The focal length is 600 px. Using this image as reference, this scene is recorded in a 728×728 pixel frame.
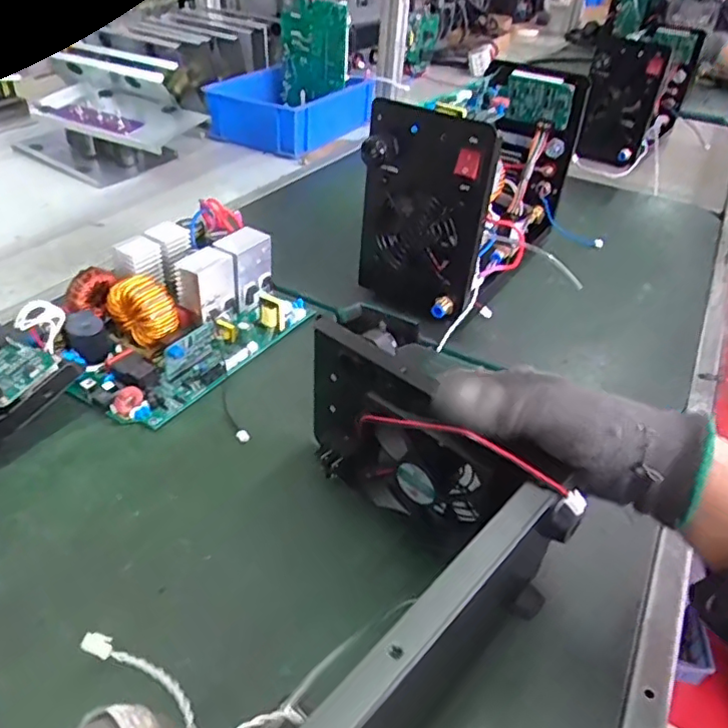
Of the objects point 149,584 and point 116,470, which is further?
point 116,470

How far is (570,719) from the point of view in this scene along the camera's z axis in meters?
0.34

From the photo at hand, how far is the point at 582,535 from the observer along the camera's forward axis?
1.473 feet

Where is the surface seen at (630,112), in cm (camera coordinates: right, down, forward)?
(47.4, -44.7, 106.9)

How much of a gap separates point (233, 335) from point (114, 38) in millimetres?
832

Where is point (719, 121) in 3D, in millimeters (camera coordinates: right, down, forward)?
(742, -505, 1254)

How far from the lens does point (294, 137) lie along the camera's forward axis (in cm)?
101.4

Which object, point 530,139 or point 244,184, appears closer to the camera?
point 530,139

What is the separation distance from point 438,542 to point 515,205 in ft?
1.76

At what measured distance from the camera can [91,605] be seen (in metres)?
0.36

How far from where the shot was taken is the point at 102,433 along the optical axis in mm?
475

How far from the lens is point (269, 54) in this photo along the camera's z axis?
1206 millimetres

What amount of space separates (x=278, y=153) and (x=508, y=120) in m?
0.44

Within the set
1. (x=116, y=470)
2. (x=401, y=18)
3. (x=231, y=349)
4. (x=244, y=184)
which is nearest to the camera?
(x=116, y=470)

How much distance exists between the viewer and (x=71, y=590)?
37.1 centimetres

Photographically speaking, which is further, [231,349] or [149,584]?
[231,349]

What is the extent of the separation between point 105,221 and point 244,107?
13.95 inches

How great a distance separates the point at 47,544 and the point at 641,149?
110.4cm

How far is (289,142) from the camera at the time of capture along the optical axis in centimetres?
101.9

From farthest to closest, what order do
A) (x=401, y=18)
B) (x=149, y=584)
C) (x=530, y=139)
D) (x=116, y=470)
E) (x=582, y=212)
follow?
(x=401, y=18) > (x=582, y=212) > (x=530, y=139) > (x=116, y=470) > (x=149, y=584)

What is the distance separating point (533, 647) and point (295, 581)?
0.16 meters

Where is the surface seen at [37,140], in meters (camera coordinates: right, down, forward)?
(-0.537, -0.367, 0.989)

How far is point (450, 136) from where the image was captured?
525 mm
